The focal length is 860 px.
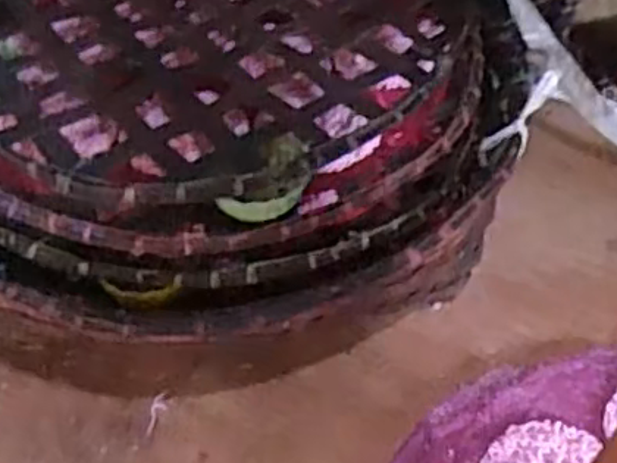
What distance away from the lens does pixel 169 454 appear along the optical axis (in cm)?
51.3

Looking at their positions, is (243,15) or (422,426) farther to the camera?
(243,15)

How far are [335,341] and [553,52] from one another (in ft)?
0.87

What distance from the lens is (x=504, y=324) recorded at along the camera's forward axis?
0.57 meters

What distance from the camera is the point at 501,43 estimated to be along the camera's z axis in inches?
25.63

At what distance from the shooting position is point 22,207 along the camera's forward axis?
1.652 ft

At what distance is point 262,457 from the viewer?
1.679 feet

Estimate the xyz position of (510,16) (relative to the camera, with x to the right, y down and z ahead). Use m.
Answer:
(0.150, -0.160, 0.640)

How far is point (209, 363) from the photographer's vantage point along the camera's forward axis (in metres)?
0.56

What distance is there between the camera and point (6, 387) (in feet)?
1.78

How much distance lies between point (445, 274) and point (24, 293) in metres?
0.26

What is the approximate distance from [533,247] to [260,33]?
25.0 centimetres

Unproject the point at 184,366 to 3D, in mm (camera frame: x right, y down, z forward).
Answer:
(-81, 88, 563)

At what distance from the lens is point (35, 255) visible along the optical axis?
1.654 feet

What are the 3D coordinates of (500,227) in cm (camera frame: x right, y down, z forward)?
(14.1, -0.4, 63.8)

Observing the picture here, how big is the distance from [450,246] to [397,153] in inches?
2.60

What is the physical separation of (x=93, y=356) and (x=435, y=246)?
0.776 ft

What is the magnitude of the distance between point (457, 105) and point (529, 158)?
6.31 inches

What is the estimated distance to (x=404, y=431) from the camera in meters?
0.53
